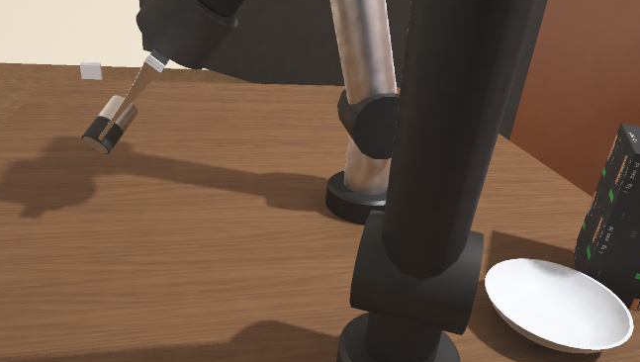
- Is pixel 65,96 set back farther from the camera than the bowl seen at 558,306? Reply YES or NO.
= YES
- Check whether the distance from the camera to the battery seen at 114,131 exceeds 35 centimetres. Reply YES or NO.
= YES
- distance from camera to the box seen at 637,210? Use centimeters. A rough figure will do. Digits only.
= 50
